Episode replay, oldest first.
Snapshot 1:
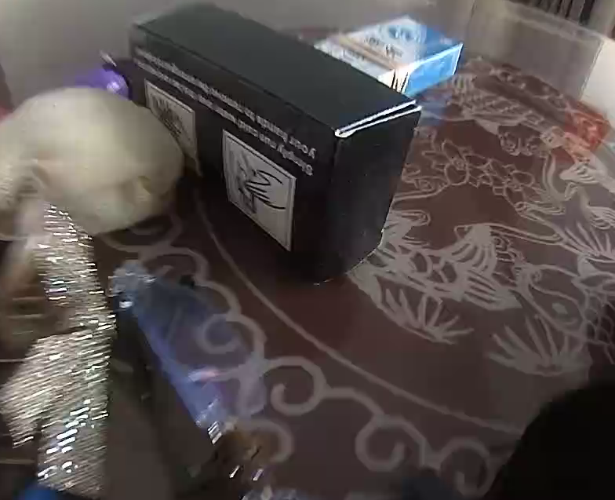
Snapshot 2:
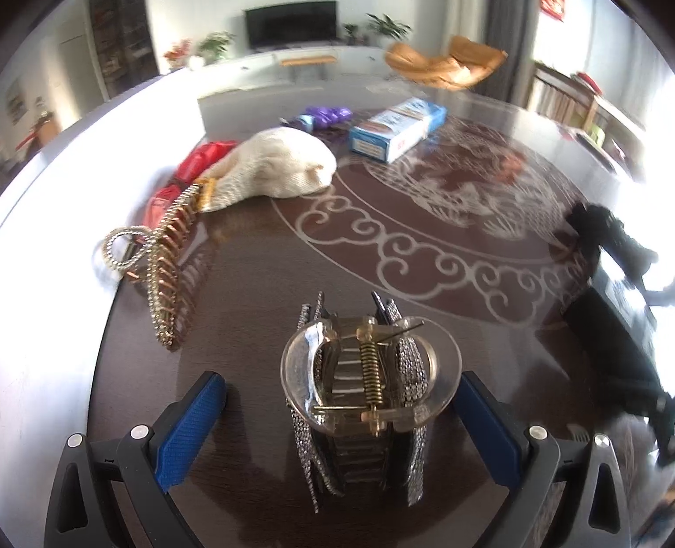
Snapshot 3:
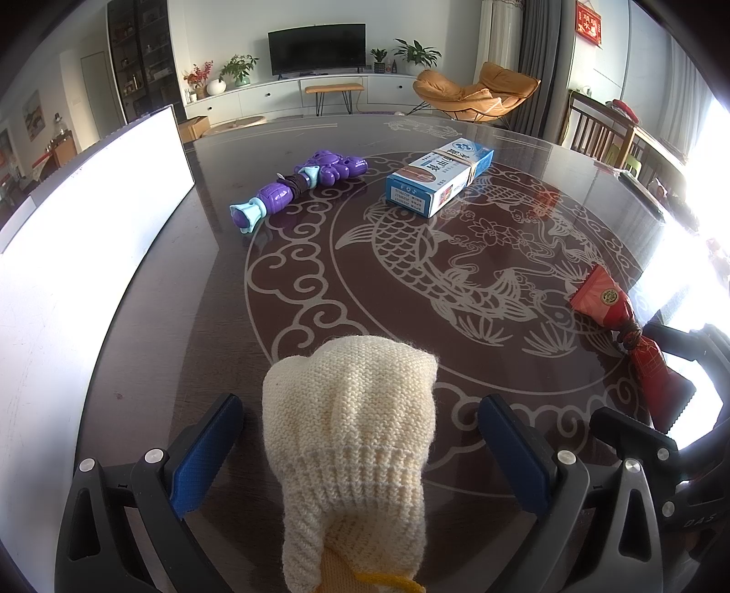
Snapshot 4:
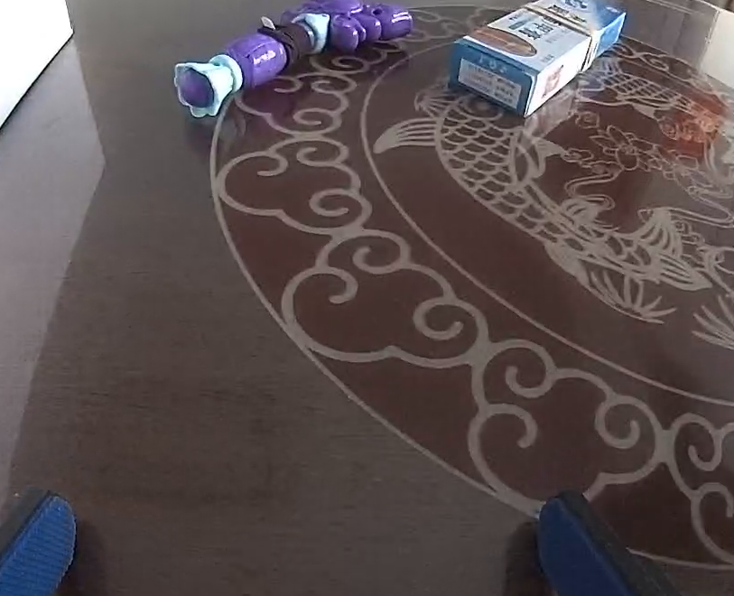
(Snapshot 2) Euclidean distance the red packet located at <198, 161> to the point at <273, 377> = 0.185m.
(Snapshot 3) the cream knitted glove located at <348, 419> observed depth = 0.073m.
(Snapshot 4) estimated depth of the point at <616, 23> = 0.273m.
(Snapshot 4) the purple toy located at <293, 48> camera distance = 0.219m.
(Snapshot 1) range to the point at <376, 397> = 0.160m.
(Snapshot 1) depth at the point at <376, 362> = 0.169m.
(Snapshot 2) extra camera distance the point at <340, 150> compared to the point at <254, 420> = 0.138m.
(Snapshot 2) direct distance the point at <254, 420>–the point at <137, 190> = 0.199m.
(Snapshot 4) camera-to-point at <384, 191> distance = 0.181m.
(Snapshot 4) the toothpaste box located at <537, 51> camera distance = 0.223m.
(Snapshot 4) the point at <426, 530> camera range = 0.111m.
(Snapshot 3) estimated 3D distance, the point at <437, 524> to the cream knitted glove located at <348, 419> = 0.063m.
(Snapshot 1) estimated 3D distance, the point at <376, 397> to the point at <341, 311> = 0.037m.
